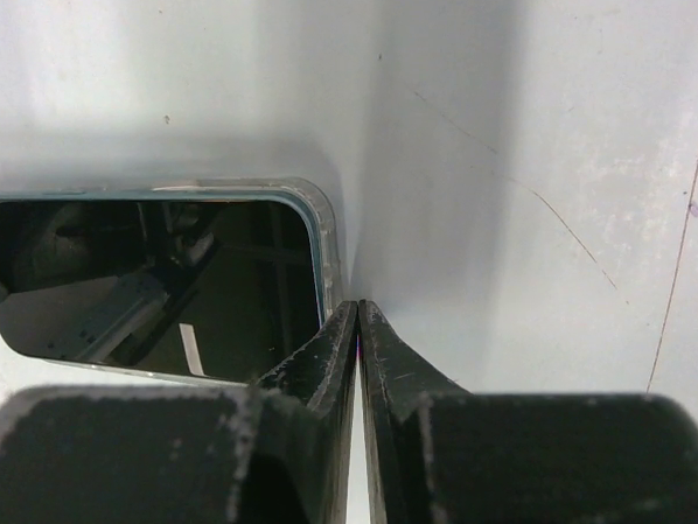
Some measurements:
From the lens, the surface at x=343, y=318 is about 12.7 centimetres away.
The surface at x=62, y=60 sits 16.3 centimetres from the camera.
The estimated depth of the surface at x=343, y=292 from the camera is 15.1 centimetres.
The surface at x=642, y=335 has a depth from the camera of 12.3 centimetres.
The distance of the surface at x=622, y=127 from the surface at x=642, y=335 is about 5.6 centimetres.
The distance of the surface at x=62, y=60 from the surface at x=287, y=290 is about 11.7 centimetres.
